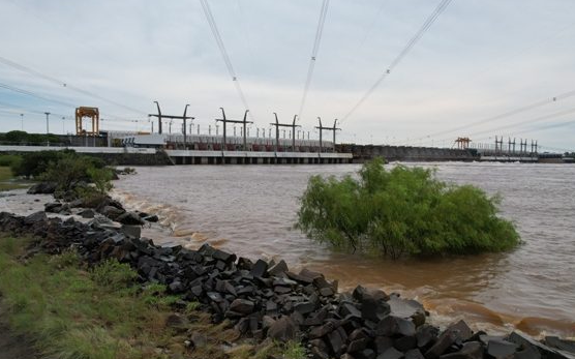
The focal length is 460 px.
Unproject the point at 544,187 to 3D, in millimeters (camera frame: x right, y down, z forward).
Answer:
(27702, 901, 49814)

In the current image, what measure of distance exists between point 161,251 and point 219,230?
8158mm

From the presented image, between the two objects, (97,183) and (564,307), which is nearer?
(564,307)

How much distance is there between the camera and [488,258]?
13902 mm

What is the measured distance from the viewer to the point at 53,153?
4735 centimetres

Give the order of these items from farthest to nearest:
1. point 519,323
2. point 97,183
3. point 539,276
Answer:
point 97,183
point 539,276
point 519,323

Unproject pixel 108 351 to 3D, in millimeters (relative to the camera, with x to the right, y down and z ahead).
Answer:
(-1919, 1837, 4972)

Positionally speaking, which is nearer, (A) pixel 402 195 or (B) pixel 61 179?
(A) pixel 402 195

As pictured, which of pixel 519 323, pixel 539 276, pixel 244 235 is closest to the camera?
pixel 519 323

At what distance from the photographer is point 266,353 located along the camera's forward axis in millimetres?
5858

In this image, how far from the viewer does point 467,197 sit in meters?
13.9

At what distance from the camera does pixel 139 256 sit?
10865mm

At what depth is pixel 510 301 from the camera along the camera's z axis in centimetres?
1003

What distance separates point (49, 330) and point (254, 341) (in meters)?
2.62

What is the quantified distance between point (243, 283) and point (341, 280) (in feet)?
11.6

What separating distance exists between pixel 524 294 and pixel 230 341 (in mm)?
7412

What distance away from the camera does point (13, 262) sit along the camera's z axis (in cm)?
960

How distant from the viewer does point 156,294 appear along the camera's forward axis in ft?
27.4

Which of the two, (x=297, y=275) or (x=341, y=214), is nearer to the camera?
(x=297, y=275)

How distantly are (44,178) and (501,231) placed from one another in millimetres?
32301

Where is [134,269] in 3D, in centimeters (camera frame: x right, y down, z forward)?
(-327, 193, 997)

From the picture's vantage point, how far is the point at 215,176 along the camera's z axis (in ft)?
233

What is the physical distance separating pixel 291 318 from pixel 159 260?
4.69 metres
